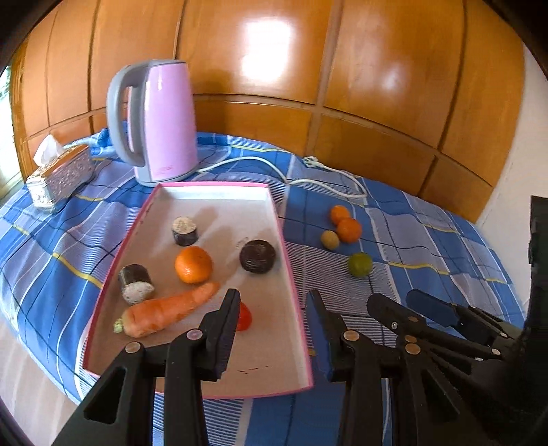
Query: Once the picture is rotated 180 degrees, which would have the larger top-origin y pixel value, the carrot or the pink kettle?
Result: the pink kettle
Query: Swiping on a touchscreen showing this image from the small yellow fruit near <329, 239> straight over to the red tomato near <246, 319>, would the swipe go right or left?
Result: left
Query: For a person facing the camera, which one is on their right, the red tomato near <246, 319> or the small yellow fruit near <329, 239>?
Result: the red tomato
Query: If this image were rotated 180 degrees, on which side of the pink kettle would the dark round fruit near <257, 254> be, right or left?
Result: left
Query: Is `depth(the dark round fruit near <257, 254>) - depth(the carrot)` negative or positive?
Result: positive
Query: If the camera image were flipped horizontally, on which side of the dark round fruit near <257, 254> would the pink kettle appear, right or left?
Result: right
